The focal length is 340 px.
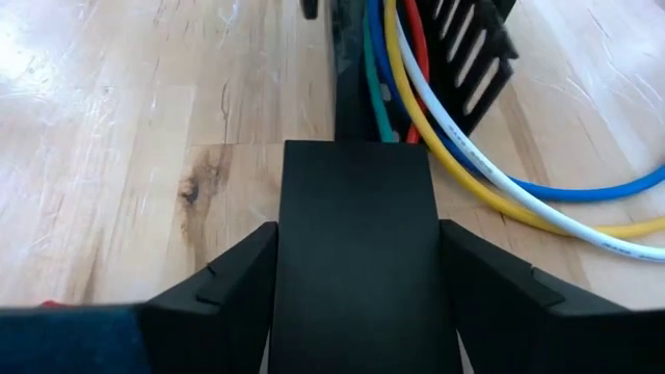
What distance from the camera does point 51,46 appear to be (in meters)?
0.16

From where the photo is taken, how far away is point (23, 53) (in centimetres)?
15.4

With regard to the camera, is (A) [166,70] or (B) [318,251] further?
(A) [166,70]

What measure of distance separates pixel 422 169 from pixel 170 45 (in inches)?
5.25

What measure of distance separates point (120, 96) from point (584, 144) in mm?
200

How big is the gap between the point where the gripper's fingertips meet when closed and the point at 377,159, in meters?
0.03

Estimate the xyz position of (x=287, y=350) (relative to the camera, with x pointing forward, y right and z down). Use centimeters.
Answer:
(8.6, -1.1, 4.2)

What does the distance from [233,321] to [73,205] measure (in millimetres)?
92

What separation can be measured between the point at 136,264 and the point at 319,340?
0.07 metres

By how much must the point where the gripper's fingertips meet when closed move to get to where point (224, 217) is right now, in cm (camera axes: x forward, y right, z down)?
(1.0, -4.7, -0.8)

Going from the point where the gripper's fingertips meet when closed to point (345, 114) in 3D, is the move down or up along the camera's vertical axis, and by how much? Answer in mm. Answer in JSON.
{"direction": "up", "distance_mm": 47}

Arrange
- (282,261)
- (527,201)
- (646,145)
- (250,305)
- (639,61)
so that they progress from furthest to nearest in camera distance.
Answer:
(639,61) > (646,145) > (527,201) > (282,261) > (250,305)

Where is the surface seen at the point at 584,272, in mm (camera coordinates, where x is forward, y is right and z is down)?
(115, 88, 29)

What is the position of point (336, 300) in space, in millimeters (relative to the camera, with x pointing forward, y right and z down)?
(91, 2, 31)

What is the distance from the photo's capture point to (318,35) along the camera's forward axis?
16.8 cm

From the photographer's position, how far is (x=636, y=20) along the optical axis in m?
0.18

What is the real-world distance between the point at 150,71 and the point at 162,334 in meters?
0.15

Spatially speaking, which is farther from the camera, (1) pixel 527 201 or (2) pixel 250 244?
(1) pixel 527 201

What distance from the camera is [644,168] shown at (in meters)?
0.14

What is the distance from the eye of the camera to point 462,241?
0.09 m

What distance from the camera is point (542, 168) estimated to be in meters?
0.14

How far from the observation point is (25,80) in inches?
5.77

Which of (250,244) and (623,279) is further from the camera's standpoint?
(623,279)

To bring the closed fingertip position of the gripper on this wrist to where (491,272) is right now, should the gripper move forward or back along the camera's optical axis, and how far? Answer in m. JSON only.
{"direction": "back", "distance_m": 0.034}

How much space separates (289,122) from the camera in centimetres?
14.2

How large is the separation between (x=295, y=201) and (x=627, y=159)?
0.460ft

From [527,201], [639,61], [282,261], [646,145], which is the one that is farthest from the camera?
[639,61]
